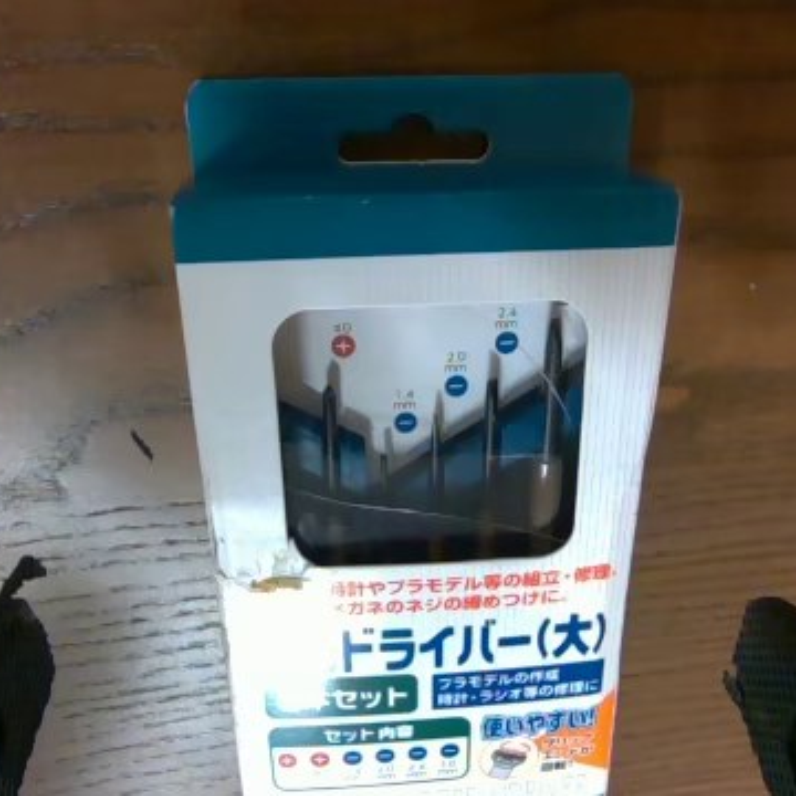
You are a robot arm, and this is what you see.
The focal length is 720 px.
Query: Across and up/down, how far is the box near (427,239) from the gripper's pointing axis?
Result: The gripper should go 1 cm to the right and 5 cm up.
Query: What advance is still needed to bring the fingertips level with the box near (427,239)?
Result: 4 cm more.
